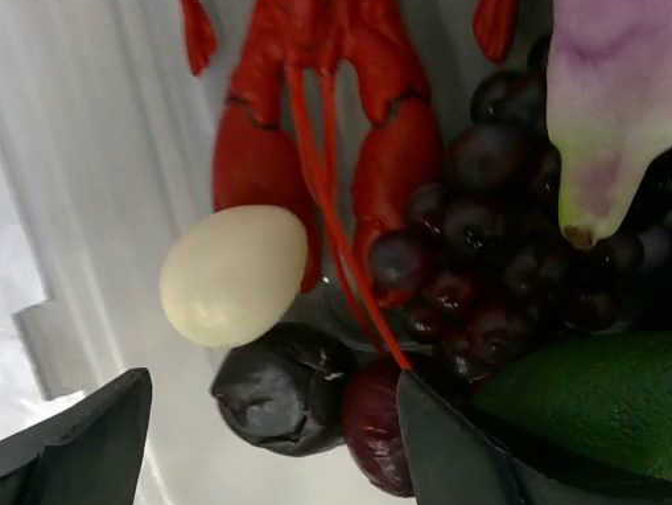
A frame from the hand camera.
The white egg @ x=234, y=272 should sit in the middle of the final image. Adding canvas is not allowed, only trimming: which side, right or left?
right
If the green avocado were pushed toward the left edge of the photo, would it get horizontally farther from the white egg @ x=234, y=272?
no
If the green avocado were dragged vertically to the bottom of the photo, would the bottom-right quarter contain it?
yes
Suppose one were moved onto the camera's line of sight to the other, both keeping their distances. Which of the green avocado or the white egg @ x=234, y=272 would do the blocking?
the green avocado
